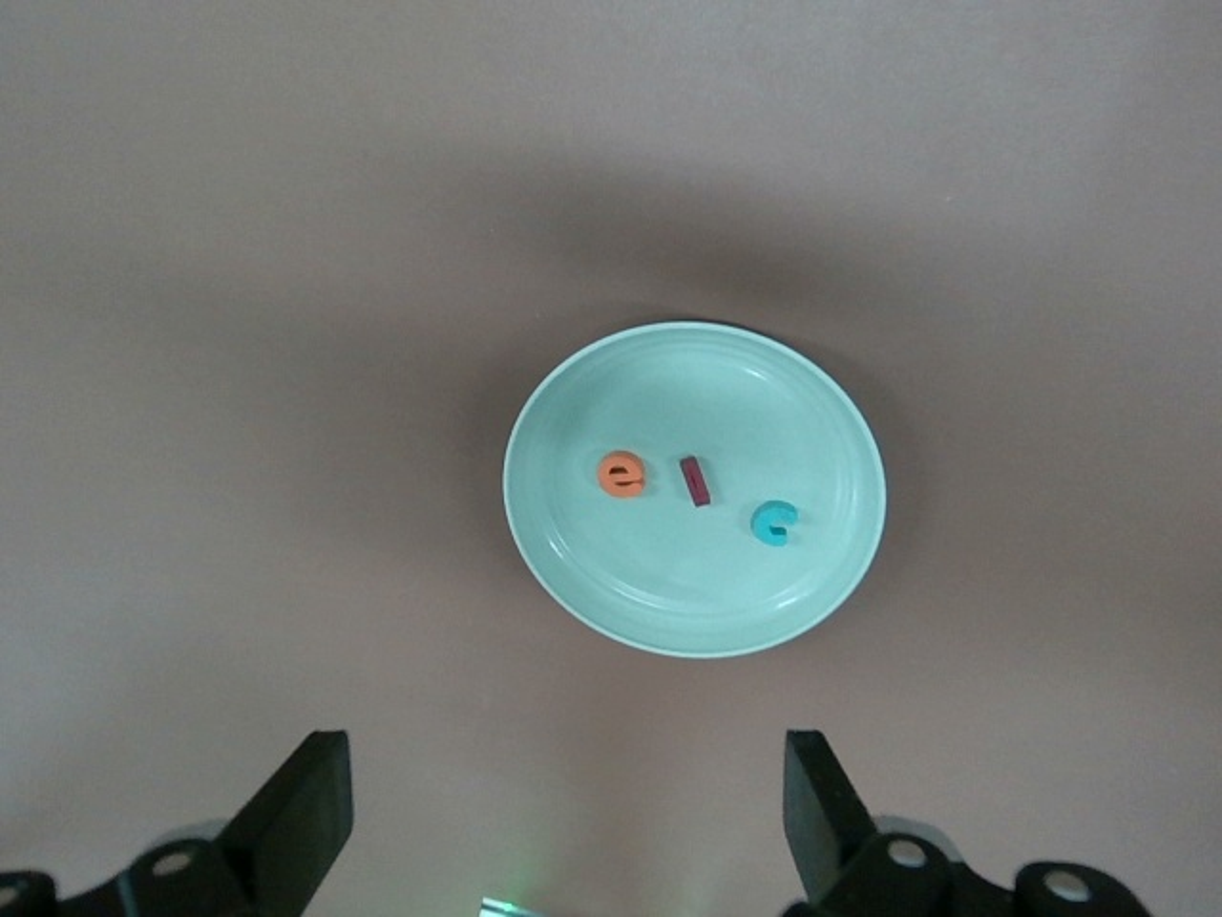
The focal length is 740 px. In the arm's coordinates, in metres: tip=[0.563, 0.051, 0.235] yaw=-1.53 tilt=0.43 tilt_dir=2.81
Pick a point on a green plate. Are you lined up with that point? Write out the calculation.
Green plate: at (669, 574)
Spot straight below the gripper: (673, 368)
Offset right in the picture ≈ 0.000 m
Offset up in the picture ≈ -0.124 m
Picture right, in the arm's axes = (cos(yaw), sin(yaw)) = (cos(-1.53), sin(-1.53)) = (0.041, -0.999)
Picture up, in the arm's axes = (-sin(yaw), cos(yaw)) = (0.999, 0.041)
Move = offset right × picture right + offset up × picture up = 0.000 × (0.041, -0.999) + (-0.124) × (0.999, 0.041) = (-0.124, -0.005) m
New position = tip + move = (0.563, 0.051) + (-0.124, -0.005) = (0.439, 0.046) m
Length of the move = √((-0.124)² + (-0.005)²) = 0.124 m
Lined up (within 0.02 m)? 0.124 ≥ 0.02, so no
